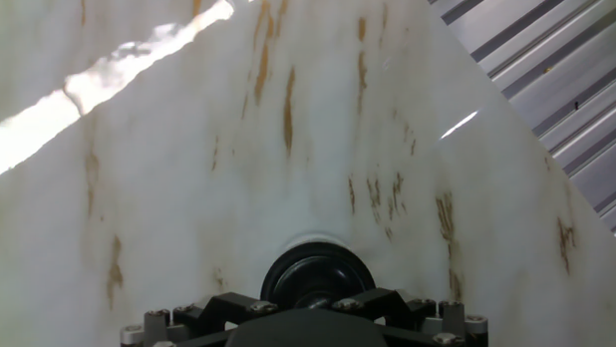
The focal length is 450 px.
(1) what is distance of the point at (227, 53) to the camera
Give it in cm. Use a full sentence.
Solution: The depth of the point at (227, 53) is 37.3 cm.
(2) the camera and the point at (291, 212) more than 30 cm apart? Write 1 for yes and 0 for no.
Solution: 1
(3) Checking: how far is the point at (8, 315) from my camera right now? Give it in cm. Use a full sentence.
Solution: From the viewpoint of this photo, the point at (8, 315) is 35.5 cm away.
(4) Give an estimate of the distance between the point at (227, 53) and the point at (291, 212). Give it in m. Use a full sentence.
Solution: The direct distance between the point at (227, 53) and the point at (291, 212) works out to 0.142 m.
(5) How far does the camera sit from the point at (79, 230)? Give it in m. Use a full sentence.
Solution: The camera is separated from the point at (79, 230) by 0.360 m.
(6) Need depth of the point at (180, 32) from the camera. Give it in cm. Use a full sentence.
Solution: Along the camera's viewing axis, the point at (180, 32) is 37.4 cm out.
